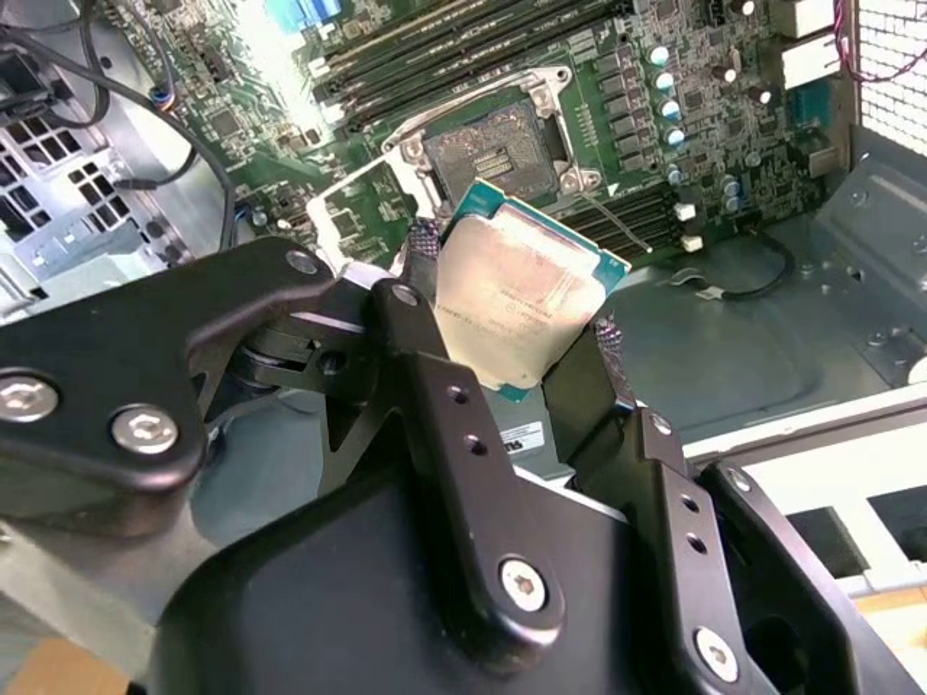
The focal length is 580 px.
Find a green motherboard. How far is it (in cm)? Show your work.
Position in the image: (639, 109)
Edge pixels: (197, 133), (823, 133)
Apparent size = 823 − 197 = 626 px
True size ≈ 32.1 cm
Depth = focal length × true size / apparent size = 580 × 32.1 / 626 = 29.7 cm
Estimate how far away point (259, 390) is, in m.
0.11
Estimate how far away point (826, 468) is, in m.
0.22
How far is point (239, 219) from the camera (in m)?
0.33
